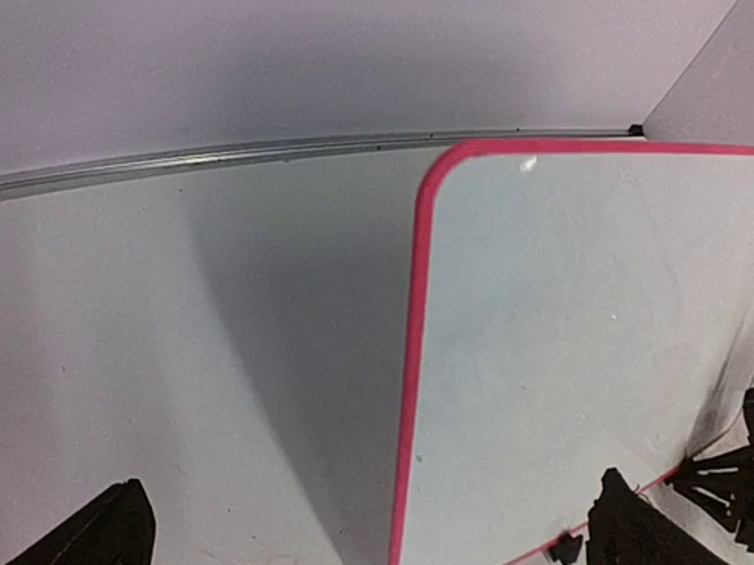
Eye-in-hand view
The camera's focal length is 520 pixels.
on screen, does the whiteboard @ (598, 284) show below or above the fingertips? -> above
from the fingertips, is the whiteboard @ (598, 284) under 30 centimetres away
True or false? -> true
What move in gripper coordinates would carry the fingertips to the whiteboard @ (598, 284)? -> right: 10.2 centimetres, down: 2.3 centimetres, forward: 13.4 centimetres
